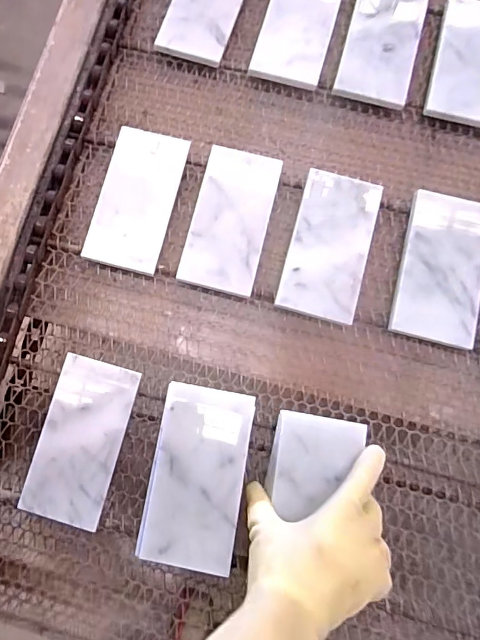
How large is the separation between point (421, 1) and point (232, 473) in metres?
0.578

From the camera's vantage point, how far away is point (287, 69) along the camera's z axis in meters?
0.540

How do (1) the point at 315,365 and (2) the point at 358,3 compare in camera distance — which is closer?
(1) the point at 315,365

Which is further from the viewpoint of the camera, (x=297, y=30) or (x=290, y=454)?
(x=297, y=30)

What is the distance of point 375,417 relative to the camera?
19.44 inches

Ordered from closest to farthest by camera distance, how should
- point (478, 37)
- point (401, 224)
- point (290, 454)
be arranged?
point (290, 454) → point (401, 224) → point (478, 37)

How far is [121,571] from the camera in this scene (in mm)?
422

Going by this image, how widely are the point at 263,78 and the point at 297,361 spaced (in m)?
0.329

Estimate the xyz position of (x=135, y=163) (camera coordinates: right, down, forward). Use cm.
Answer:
(-11.8, -16.8, 48.0)

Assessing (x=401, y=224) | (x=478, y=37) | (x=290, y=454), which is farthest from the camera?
(x=478, y=37)

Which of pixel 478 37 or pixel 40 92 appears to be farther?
pixel 478 37

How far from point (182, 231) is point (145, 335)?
0.123 m

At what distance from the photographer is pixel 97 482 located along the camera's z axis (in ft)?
1.360

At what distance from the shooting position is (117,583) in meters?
0.421

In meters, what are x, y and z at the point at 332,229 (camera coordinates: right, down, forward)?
(0.088, -0.093, 0.499)

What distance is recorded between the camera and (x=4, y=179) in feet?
1.524

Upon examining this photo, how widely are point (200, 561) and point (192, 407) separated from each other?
13.3 centimetres

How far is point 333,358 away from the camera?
50.4cm

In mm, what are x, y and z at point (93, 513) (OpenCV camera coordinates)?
(-142, 186, 408)

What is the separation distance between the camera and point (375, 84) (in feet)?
1.801

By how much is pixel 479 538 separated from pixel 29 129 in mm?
624

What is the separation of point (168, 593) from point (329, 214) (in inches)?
16.22

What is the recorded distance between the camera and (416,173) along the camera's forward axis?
22.18 inches
